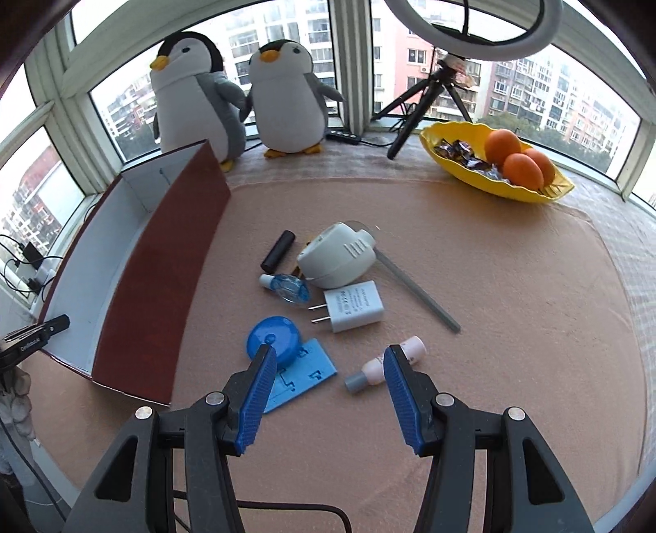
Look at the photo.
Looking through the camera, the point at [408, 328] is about 22 centimeters away.
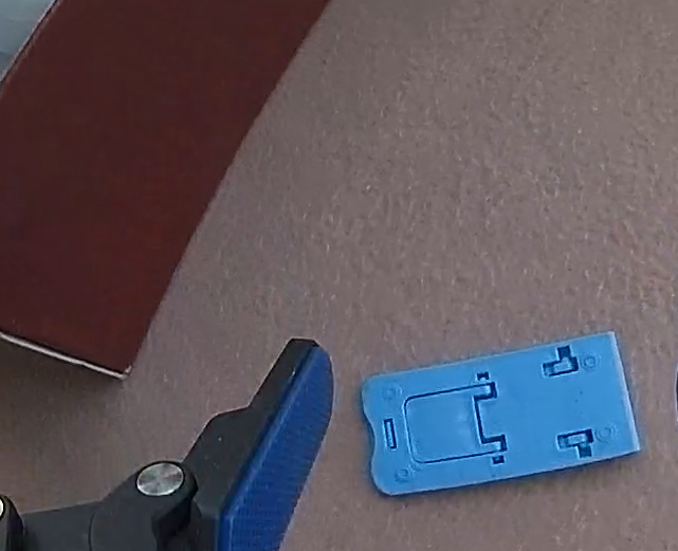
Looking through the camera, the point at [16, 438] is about 23 centimeters away.
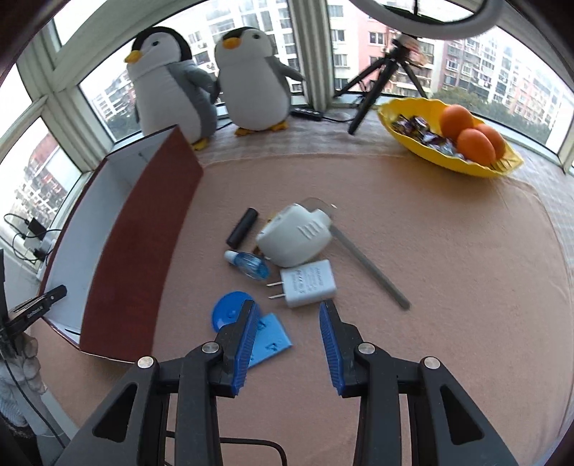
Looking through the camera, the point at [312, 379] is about 18 centimeters away.
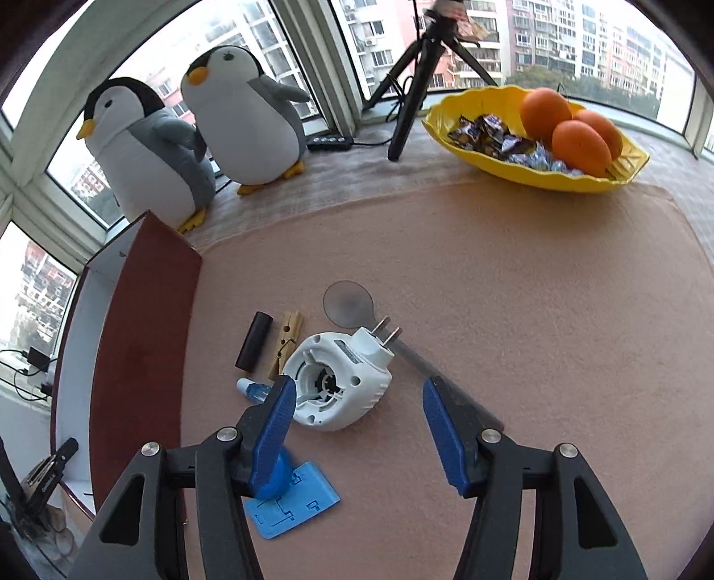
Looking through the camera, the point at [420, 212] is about 25 centimeters away.
